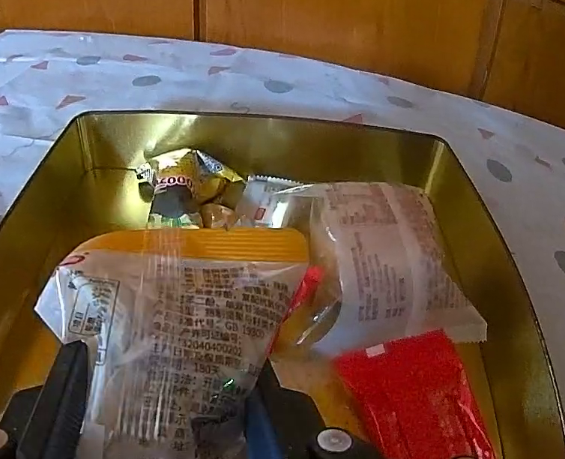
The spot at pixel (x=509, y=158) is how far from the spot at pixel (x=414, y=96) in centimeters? 13.5
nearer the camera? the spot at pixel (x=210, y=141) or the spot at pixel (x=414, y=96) spot at pixel (x=210, y=141)
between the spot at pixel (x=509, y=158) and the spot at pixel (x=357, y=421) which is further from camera spot at pixel (x=509, y=158)
